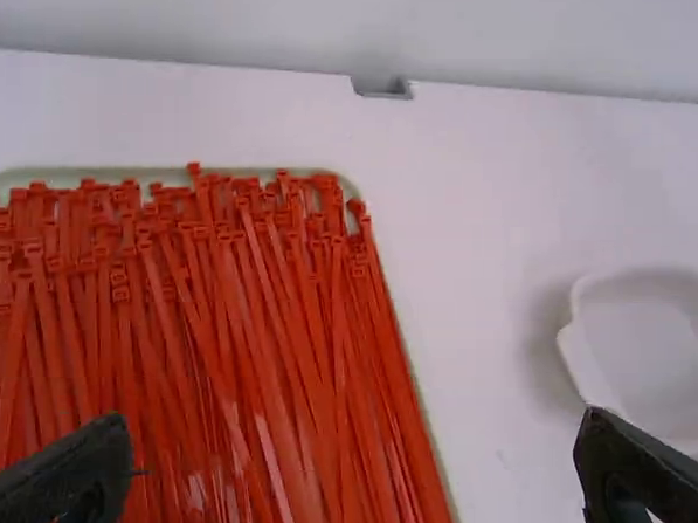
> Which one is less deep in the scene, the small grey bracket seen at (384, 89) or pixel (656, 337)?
Pixel (656, 337), by the look of it.
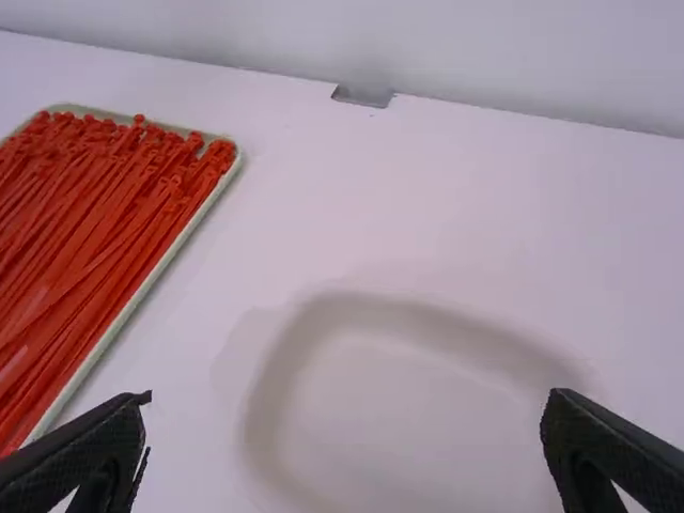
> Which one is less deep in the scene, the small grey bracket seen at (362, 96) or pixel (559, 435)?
Pixel (559, 435), by the look of it.
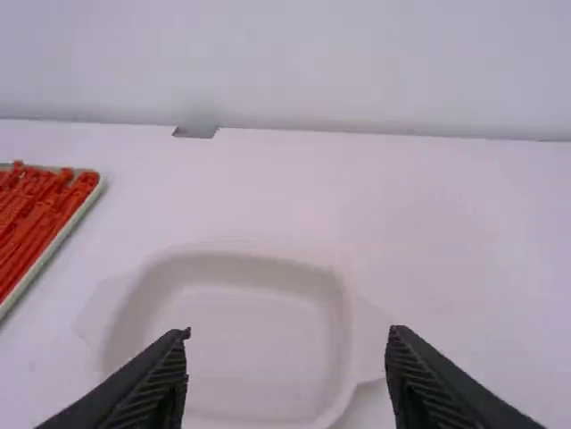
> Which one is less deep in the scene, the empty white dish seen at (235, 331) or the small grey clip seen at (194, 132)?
The empty white dish, by the look of it.
